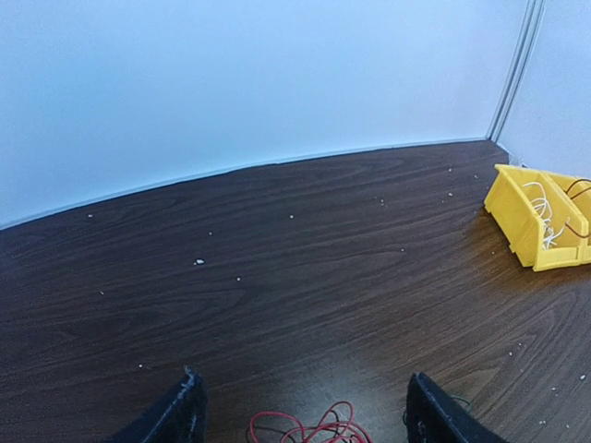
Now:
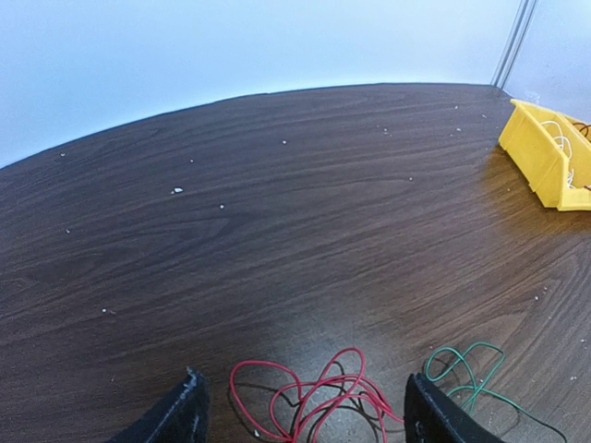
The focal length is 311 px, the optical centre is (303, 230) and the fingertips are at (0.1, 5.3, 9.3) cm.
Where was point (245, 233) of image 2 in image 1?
[259, 303]
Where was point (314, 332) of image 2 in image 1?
[315, 387]
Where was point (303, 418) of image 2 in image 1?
out of view
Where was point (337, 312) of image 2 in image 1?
[334, 371]
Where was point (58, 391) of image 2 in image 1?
[101, 431]
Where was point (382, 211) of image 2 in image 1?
[376, 283]
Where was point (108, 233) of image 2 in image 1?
[140, 298]
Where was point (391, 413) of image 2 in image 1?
out of view
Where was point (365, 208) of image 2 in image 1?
[360, 280]
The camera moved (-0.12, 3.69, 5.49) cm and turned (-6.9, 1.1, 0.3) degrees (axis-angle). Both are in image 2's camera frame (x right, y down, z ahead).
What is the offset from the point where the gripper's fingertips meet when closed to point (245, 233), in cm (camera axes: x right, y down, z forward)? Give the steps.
Match in image 1: (259, 303)
Lens distortion: too large to triangulate
Depth by eye ~ 27.2 cm
Right of the camera = (x - centre x) * depth / focal length = (245 - 303) * 27.2 / 311 = -5.1 cm
Down from the camera = (y - centre y) * depth / focal length = (233 - 230) * 27.2 / 311 = 0.3 cm
From the fingertips = (right, down, depth) - fingertips = (-5.1, 0.3, 27.2) - (0.1, 5.3, 9.3) = (-5.2, -5.0, 17.9) cm
If I closed now, would that point be between the fingertips? no
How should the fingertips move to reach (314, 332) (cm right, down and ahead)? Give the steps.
Match in image 1: (315, 387)
Lens distortion: too large to triangulate
Depth by eye ~ 21.9 cm
Right of the camera ~ 0.8 cm
Down from the camera ~ 7.5 cm
From the fingertips = (right, down, depth) - fingertips = (0.8, 7.5, 21.9) - (0.1, 5.3, 9.3) = (0.7, 2.2, 12.6) cm
If I closed now, would that point be between the fingertips? no
